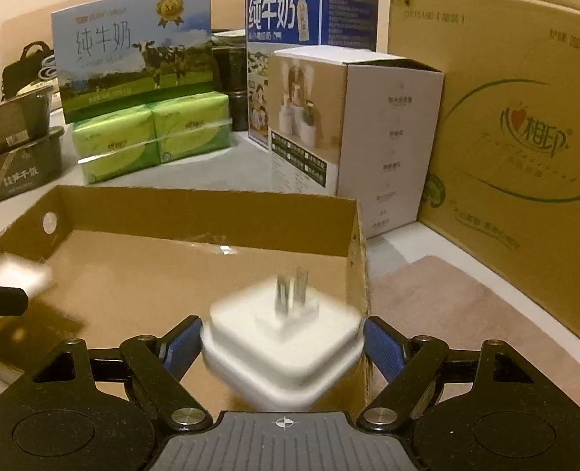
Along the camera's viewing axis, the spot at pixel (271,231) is 12 inches out.
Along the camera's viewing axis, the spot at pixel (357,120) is 10 inches out.
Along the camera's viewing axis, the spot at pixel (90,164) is 17 inches out.
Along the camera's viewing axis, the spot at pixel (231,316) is 5 inches out.
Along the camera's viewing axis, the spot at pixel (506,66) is 8 inches out.
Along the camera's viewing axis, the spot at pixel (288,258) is 12 inches out.
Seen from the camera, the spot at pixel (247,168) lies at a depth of 19 inches.
